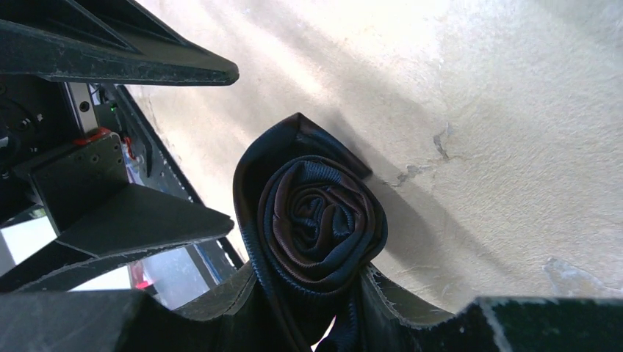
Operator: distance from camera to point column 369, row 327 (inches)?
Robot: 3.5 inches
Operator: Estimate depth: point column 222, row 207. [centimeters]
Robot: 34.4 centimeters
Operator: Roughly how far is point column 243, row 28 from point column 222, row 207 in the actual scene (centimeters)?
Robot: 19.1 centimeters
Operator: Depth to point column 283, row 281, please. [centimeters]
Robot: 10.6 centimeters
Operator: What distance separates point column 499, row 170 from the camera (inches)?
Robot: 5.0 inches
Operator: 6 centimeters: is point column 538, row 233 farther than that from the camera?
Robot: Yep
